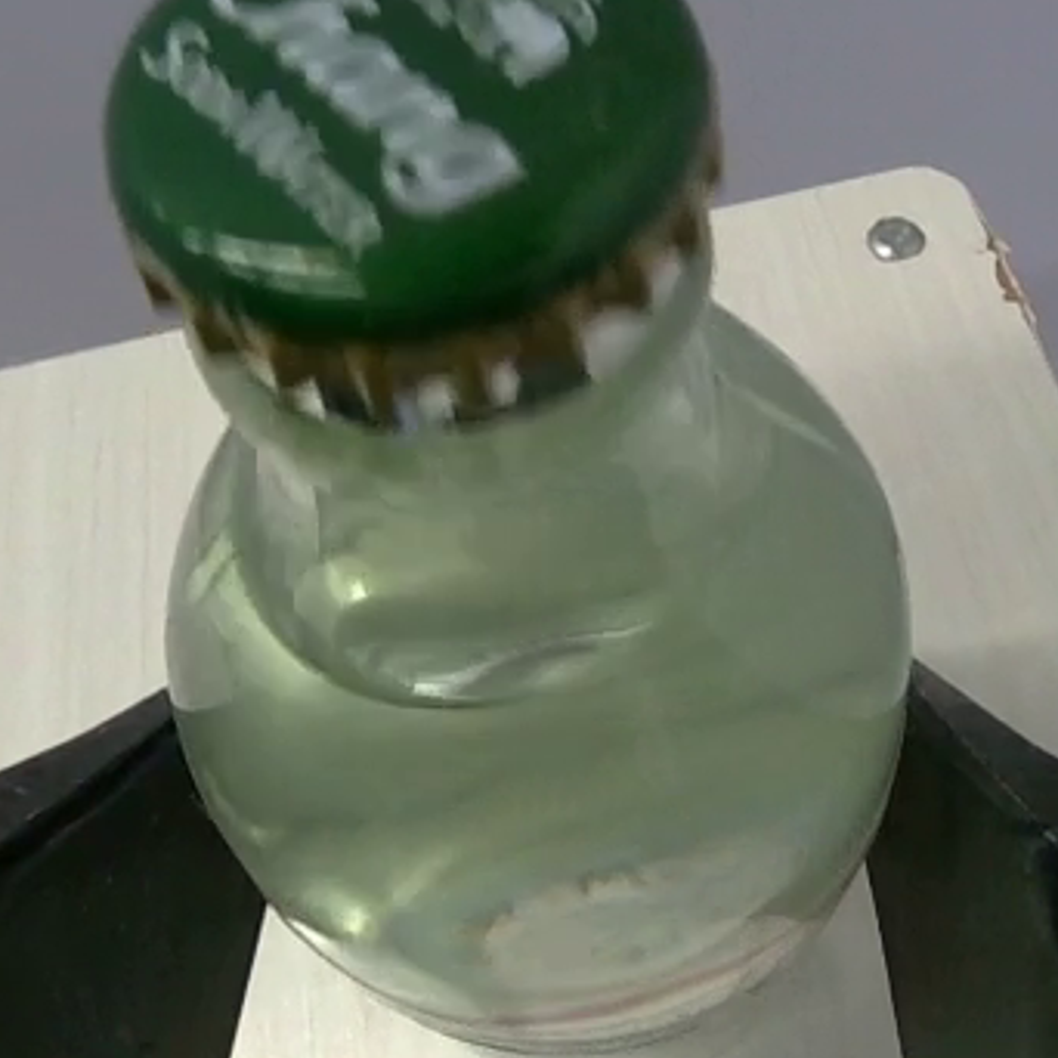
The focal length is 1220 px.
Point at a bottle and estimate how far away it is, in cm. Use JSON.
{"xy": [539, 629], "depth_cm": 8.6}
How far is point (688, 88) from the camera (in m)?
0.065
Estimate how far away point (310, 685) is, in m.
0.091
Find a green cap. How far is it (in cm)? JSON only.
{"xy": [416, 106], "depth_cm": 6.3}
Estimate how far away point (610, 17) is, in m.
0.065
